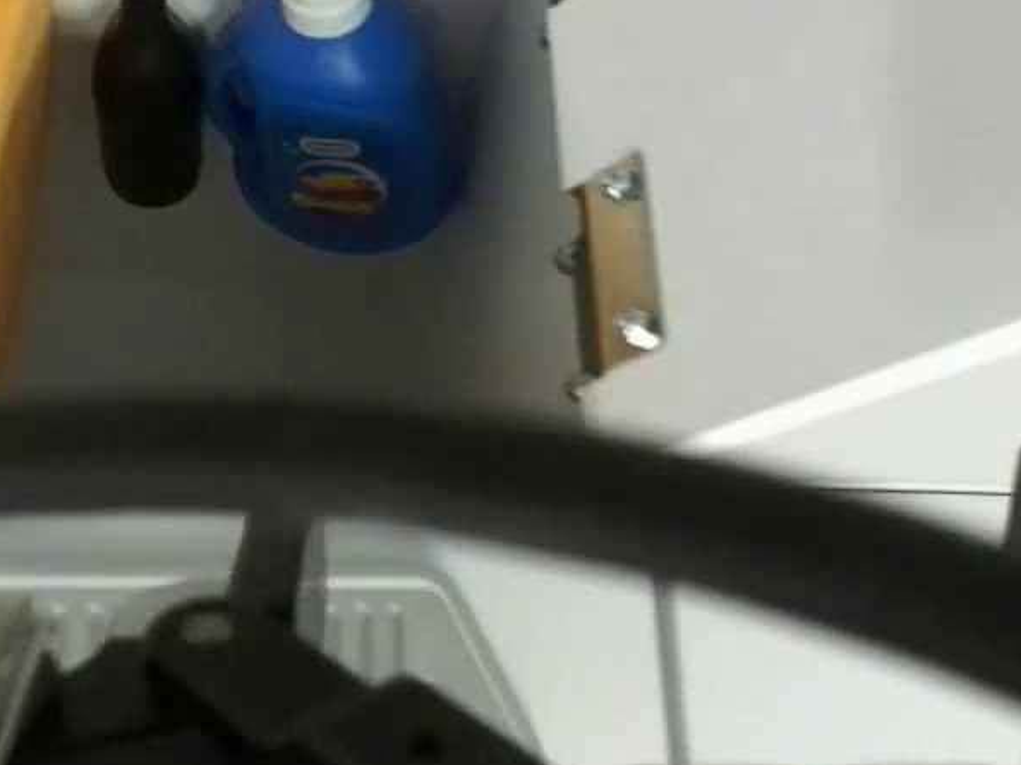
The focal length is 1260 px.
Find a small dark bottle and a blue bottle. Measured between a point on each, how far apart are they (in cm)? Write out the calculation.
Small dark bottle: pixel (150, 90), depth ≈ 37.3 cm
Blue bottle: pixel (345, 119), depth ≈ 36.2 cm
Gap in the image plane ≈ 6.0 cm
Depth gap = 37.3 − 36.2 = 1.1 cm
Distance = √(gap in the image plane² + depth gap²) = √(6.0² + 1.1²) = 6.1 cm
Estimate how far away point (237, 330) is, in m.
0.430
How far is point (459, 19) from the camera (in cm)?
37.6
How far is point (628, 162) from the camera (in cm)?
25.3
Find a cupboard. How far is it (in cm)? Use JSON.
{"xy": [122, 330], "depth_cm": 42.2}
